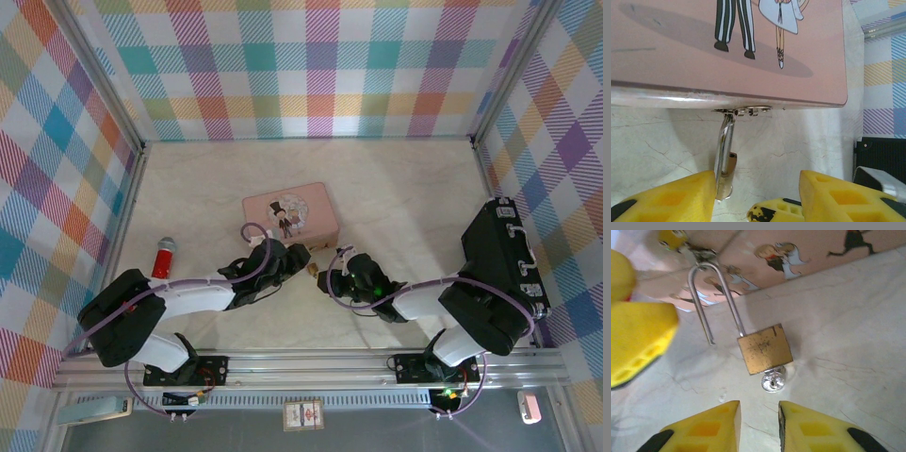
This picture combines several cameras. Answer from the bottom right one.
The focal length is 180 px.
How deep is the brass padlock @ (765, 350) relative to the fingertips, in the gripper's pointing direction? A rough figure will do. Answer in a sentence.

It's 3 cm.

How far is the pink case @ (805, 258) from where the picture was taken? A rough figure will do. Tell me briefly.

Depth: 11 cm.

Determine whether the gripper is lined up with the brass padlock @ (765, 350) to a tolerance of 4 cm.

yes

